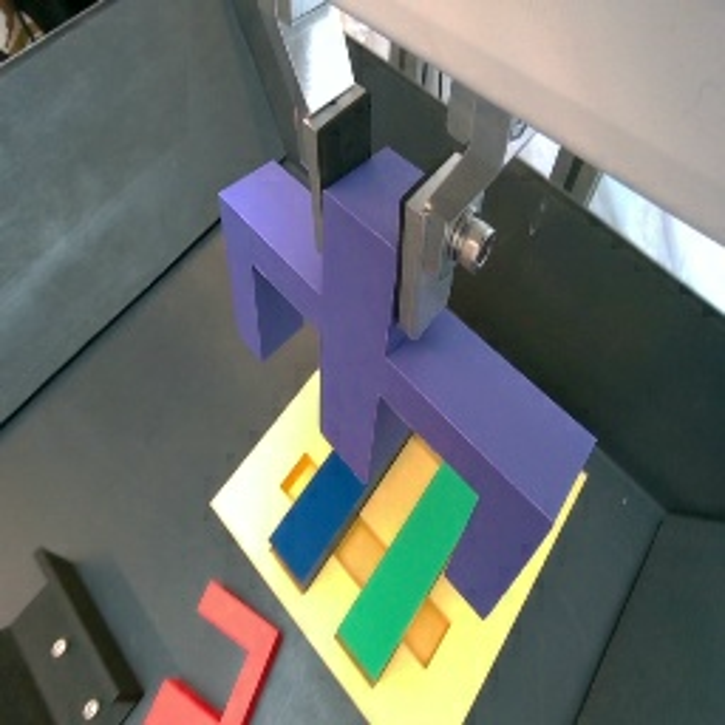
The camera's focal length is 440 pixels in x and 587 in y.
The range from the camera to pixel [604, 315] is 0.391 metres.
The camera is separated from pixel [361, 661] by 0.304 metres.
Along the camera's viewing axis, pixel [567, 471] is 0.132 metres out.
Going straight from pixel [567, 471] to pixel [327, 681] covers 0.310 metres.
